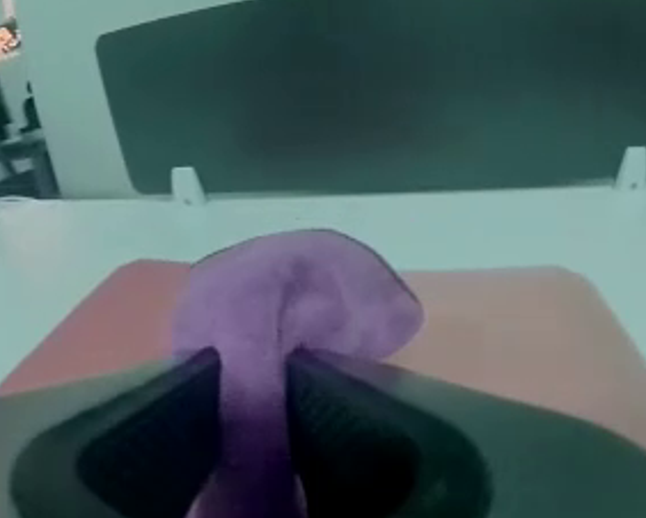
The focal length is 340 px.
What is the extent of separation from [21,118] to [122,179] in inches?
15.07

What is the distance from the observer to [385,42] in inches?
12.58

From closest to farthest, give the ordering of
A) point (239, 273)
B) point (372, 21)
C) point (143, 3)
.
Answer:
point (239, 273) < point (372, 21) < point (143, 3)

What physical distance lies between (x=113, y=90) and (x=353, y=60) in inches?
12.39

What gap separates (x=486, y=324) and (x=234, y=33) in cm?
36.9

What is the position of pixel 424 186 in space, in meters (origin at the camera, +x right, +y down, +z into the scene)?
(0.125, -0.084, 0.415)

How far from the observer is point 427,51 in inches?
12.70

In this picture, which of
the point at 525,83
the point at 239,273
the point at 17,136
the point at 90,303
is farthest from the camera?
the point at 17,136

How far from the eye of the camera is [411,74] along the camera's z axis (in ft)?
1.11

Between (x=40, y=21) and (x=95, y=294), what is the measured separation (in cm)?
77.8

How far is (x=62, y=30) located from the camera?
1.784 feet

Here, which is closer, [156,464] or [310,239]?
[156,464]

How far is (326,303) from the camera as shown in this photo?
4.70 inches

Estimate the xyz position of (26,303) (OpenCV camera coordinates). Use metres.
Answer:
(-0.293, 0.061, 0.281)

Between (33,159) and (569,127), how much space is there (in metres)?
1.18

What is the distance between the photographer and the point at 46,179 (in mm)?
778

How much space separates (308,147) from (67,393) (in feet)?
1.21

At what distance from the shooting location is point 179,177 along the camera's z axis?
0.43m

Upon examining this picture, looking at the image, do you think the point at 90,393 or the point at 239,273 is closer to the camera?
the point at 90,393

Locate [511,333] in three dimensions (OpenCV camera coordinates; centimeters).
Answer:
(13.1, 5.5, 23.9)

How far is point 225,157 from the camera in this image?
16.17 inches

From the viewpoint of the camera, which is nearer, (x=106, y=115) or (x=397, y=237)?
(x=397, y=237)

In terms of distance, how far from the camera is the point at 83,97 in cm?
63.6
